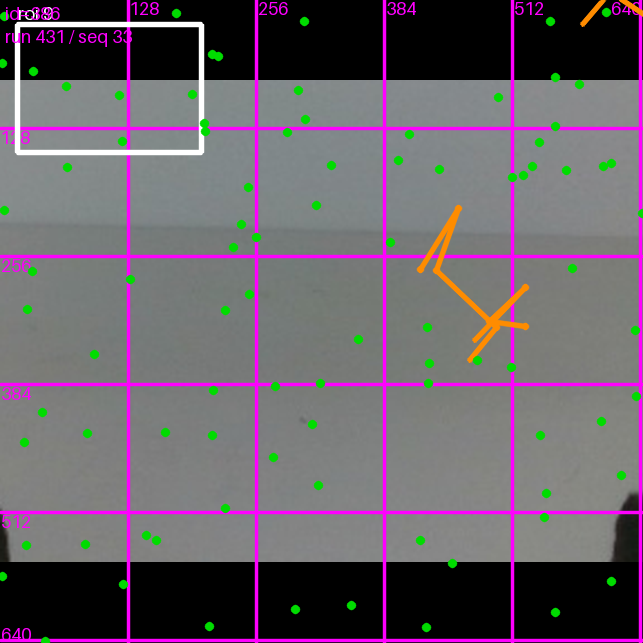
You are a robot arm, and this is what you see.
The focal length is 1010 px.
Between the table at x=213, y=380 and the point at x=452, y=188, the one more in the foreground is the table at x=213, y=380.
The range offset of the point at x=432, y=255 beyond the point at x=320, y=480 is 205 millimetres.
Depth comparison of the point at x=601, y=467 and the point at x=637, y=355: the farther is the point at x=637, y=355.
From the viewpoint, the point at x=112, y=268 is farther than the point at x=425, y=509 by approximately 195 millimetres.
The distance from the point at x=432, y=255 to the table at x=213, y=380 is 197 millimetres.
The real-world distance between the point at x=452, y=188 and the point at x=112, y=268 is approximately 223 millimetres.
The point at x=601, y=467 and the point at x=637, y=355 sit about 107 millimetres from each other.
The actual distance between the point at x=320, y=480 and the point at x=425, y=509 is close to 46 millimetres.
